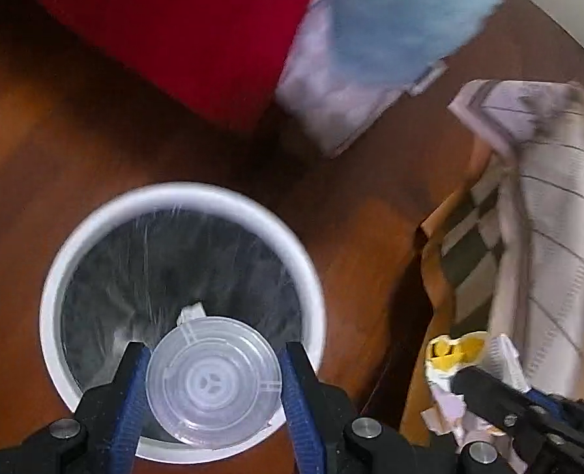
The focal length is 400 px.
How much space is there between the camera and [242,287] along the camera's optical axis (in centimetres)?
45.5

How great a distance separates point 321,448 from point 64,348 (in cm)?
30.3

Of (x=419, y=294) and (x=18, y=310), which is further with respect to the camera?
(x=419, y=294)

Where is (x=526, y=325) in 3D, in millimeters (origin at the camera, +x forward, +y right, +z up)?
(303, 211, -74)

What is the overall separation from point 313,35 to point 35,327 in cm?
57.2

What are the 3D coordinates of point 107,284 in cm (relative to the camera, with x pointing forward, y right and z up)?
(38.8, -19.4, -5.1)

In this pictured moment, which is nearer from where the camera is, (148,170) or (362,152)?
(148,170)

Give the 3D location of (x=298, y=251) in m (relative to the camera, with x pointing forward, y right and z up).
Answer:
(0.372, 0.007, -0.014)

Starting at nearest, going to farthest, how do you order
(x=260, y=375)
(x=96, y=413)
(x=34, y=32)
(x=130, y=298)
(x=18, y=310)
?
(x=96, y=413)
(x=260, y=375)
(x=130, y=298)
(x=18, y=310)
(x=34, y=32)

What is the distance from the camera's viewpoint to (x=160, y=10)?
0.496 metres

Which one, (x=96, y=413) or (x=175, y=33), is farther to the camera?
(x=175, y=33)

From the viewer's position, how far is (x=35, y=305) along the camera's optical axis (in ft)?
1.704

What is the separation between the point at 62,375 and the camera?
0.883 feet

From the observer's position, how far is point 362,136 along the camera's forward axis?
837 mm

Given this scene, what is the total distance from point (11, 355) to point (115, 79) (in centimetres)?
57.6

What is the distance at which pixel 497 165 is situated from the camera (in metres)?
0.592

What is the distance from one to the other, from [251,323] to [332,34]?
0.355 metres

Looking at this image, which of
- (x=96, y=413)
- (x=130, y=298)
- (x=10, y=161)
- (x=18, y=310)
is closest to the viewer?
(x=96, y=413)

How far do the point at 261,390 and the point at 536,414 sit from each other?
0.115 m

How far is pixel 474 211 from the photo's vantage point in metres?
0.578

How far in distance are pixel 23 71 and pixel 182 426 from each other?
887 mm

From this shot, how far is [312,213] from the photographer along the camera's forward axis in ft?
2.374

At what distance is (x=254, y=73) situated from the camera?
1.726 feet
